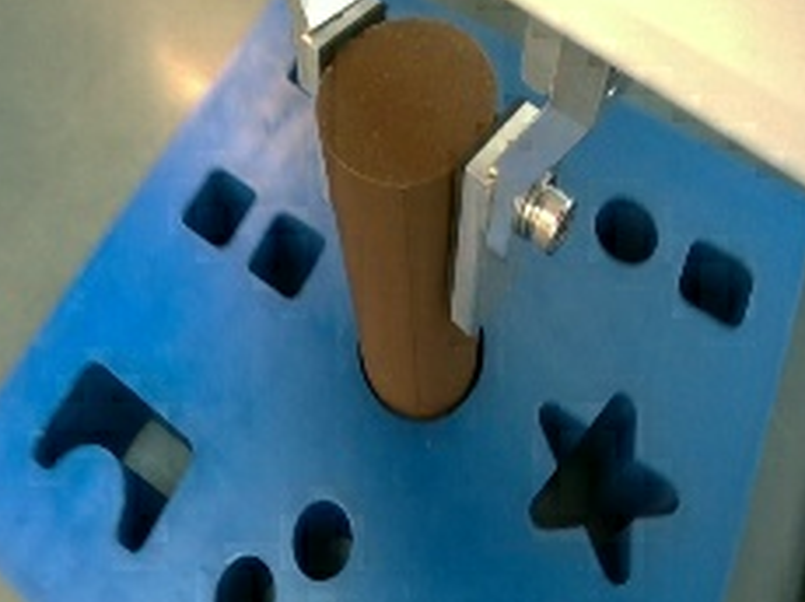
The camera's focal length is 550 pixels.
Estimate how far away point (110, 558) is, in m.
0.169
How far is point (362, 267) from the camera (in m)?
0.134
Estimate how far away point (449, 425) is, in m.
0.178
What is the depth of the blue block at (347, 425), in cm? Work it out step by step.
Actual size ~ 23.8 cm
Edge pixels: (37, 342), (740, 531)
Size in pixels = sqrt((740 - 37)**2 + (531 - 342)**2) = 728 px
Depth = focal length * actual size / size in pixels = 550 * 23.8 / 728 = 18.0 cm
